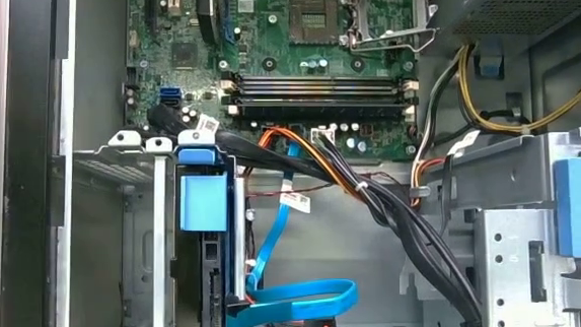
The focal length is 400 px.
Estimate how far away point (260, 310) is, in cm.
15.5
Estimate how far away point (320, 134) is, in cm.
30.8
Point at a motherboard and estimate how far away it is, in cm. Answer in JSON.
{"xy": [237, 40], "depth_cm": 33.7}
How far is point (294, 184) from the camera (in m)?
0.30
